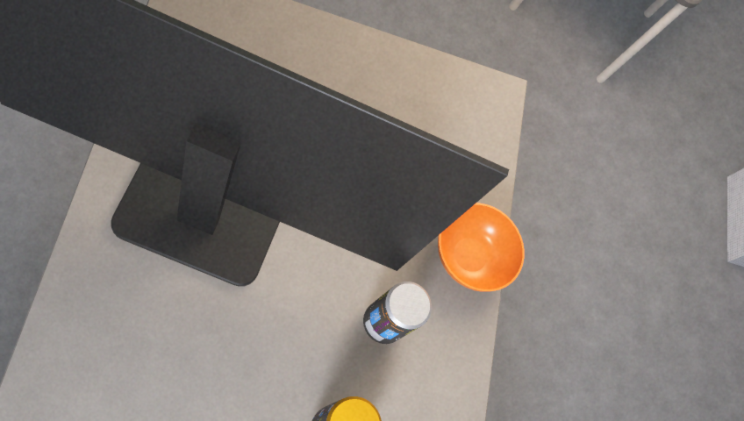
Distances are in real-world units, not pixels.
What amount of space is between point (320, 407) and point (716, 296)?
1706mm

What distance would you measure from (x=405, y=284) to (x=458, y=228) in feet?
0.71

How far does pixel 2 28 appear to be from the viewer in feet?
2.58

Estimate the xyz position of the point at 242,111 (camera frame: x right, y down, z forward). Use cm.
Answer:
(-13.6, -10.4, 78.0)

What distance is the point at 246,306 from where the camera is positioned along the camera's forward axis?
1.06m

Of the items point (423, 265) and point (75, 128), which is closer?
point (75, 128)

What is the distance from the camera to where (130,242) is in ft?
3.42

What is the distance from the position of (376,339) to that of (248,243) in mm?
235

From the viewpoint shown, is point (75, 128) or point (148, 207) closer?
point (75, 128)

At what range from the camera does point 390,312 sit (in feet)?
3.25

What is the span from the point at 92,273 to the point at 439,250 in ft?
1.64

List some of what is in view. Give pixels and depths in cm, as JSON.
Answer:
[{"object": "bowl", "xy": [482, 249], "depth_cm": 119.7}]

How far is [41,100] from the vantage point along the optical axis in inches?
36.04

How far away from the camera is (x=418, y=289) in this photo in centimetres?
101.3

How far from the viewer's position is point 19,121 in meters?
1.89

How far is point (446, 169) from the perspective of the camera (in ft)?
2.47

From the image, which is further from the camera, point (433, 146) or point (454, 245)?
point (454, 245)

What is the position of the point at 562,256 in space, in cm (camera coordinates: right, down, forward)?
(56.7, 13.7, 220.0)
